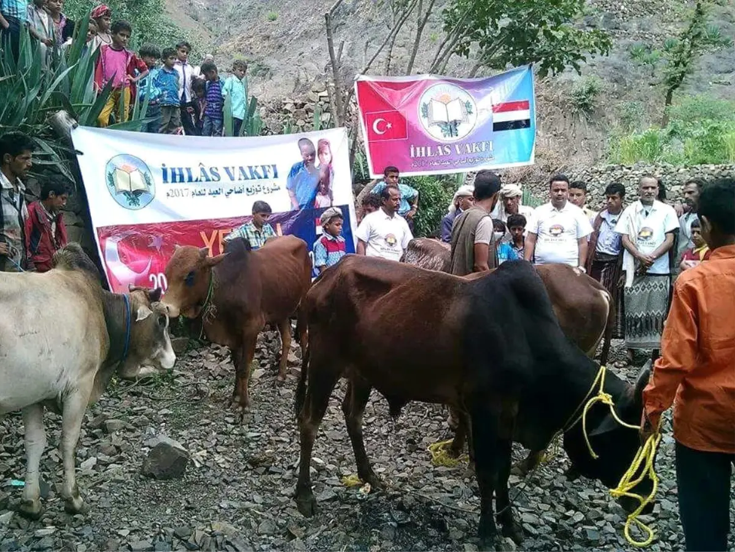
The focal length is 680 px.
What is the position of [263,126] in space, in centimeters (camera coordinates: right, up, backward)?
(-165, 238, -1084)

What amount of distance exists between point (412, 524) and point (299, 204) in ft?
15.8

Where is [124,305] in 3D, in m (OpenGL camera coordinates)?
(-1.75, -0.22, -4.93)

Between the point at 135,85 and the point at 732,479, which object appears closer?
the point at 732,479

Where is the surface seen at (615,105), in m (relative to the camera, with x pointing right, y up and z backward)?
(8.00, 5.50, -22.00)

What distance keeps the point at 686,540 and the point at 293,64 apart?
844 inches

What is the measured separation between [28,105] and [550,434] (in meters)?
6.00

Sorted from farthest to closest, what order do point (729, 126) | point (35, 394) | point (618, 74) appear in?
point (618, 74) > point (729, 126) > point (35, 394)

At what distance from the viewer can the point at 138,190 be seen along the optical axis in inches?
287

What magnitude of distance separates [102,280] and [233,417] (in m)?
2.15

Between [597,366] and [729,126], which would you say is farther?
[729,126]

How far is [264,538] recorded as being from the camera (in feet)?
14.1

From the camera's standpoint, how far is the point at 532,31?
10.1 metres

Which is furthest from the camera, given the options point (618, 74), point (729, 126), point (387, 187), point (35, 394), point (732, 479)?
point (618, 74)

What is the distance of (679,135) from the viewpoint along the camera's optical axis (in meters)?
17.6

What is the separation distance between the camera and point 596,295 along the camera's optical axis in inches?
232

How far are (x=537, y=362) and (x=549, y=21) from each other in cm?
772

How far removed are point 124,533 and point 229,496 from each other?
78cm

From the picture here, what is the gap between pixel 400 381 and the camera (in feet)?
14.5

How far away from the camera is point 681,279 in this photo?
9.60ft

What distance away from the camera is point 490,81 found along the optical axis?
9509 mm

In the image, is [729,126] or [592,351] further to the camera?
[729,126]

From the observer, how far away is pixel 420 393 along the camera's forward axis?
4.38 meters
